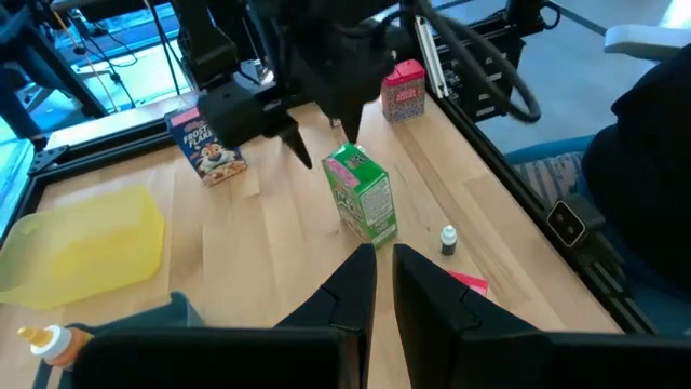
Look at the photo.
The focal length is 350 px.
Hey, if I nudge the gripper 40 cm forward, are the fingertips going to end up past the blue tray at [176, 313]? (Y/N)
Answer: Y
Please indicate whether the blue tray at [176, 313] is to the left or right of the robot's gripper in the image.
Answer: left
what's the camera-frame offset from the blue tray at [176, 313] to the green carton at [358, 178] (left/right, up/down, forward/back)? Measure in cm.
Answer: right 21.2 cm, up 15.5 cm, back 4.3 cm
